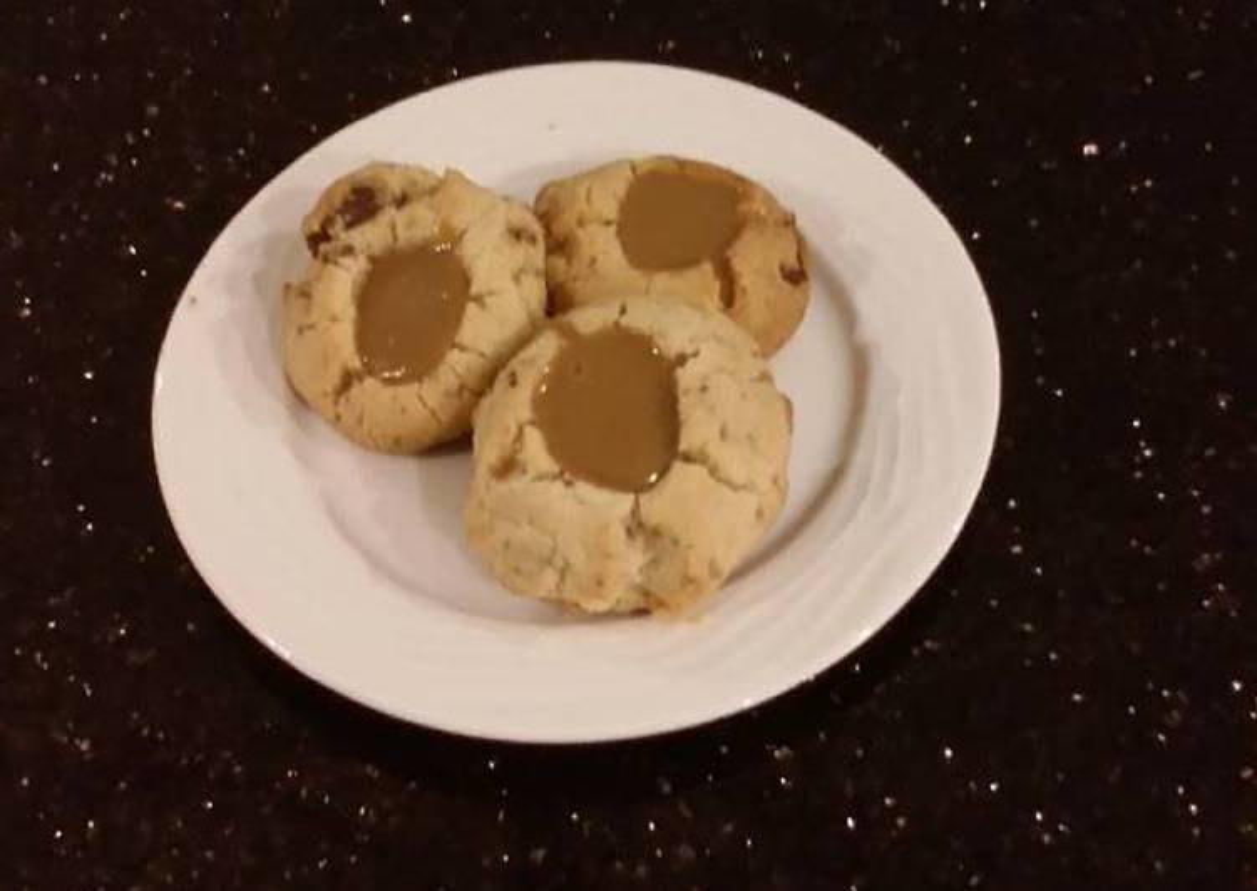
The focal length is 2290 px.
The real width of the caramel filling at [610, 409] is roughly 27 millimetres.
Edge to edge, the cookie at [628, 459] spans 59 millimetres.
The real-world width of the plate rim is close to 162 millimetres.
